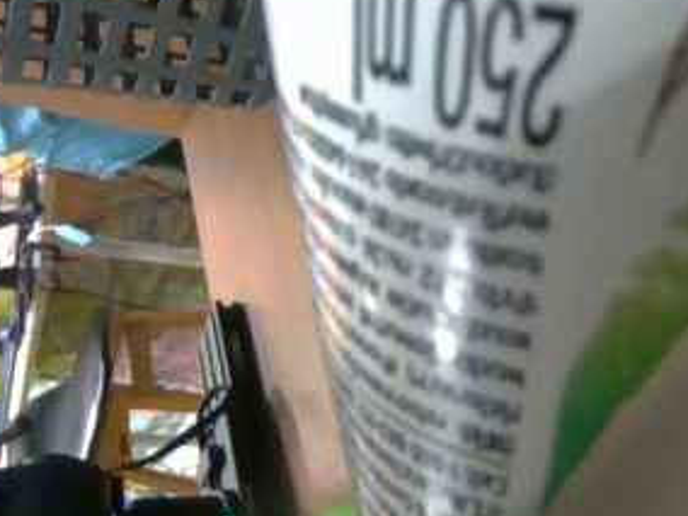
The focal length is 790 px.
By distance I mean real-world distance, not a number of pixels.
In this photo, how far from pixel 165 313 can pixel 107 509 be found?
5.559 ft

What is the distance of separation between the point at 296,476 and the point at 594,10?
0.49 m

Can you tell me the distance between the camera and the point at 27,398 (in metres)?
2.22

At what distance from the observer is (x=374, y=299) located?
0.169 feet

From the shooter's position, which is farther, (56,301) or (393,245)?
(56,301)

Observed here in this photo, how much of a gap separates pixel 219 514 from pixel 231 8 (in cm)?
30.1

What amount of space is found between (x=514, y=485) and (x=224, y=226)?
68.6cm

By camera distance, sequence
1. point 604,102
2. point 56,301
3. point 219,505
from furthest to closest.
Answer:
point 56,301, point 219,505, point 604,102

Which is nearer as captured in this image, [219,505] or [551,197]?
[551,197]

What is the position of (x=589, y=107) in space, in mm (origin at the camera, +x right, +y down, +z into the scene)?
(13, -8, 40)

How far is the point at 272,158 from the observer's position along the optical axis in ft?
2.04

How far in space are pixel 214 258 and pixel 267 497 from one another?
277 millimetres

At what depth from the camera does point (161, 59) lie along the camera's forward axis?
48.8 centimetres

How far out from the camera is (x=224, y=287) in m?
0.70

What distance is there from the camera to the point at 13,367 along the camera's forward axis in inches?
89.15

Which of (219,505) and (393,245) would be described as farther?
(219,505)

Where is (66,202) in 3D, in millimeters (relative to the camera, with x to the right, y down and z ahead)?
(-728, -148, 2312)

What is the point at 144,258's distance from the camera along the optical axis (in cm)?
231.6

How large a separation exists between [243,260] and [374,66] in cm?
62.2

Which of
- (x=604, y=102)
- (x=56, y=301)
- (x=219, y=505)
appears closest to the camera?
(x=604, y=102)

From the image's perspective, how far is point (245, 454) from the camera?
54.1 centimetres

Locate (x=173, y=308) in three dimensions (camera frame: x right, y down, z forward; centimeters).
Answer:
(-46.4, 14.5, 234.8)

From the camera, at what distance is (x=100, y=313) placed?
2043 mm
